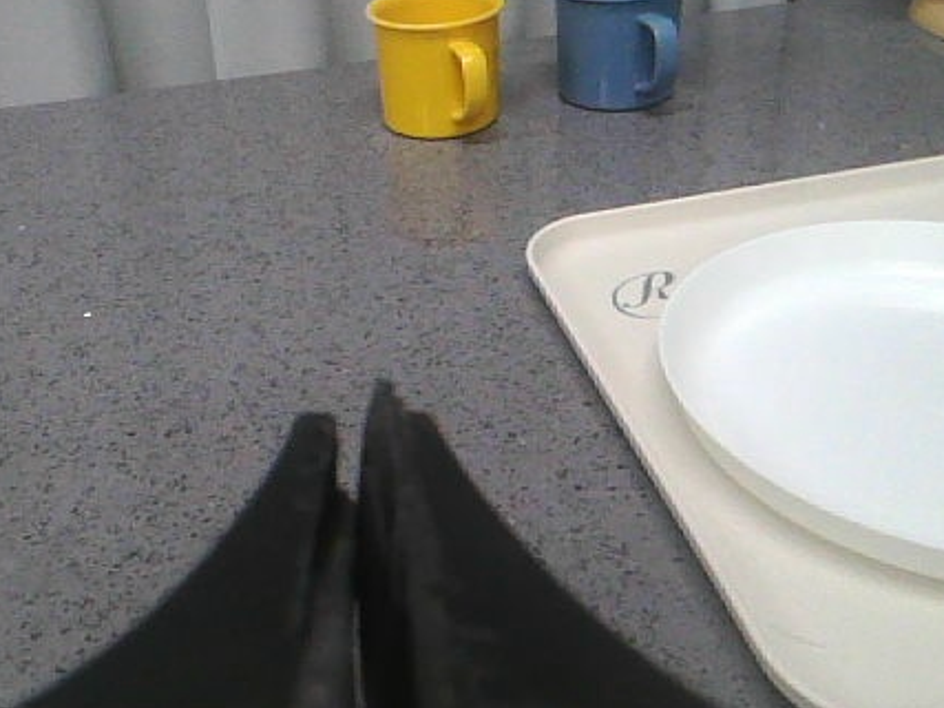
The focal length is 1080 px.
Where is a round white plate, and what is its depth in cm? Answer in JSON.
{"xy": [876, 370], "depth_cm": 38.2}
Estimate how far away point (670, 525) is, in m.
0.329
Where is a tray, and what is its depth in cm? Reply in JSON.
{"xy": [900, 658], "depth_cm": 28.0}
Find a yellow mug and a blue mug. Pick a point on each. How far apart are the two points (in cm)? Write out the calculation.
Yellow mug: at (438, 32), depth ≈ 57.1 cm
Blue mug: at (620, 5), depth ≈ 58.5 cm
Difference across the image ≈ 10.0 cm
Depth difference = 58.5 − 57.1 = 1.4 cm
Distance = √(difference across the image² + depth difference²) = √(10.0² + 1.4²) = 10.1 cm
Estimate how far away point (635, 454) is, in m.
0.360
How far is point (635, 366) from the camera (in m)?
0.399
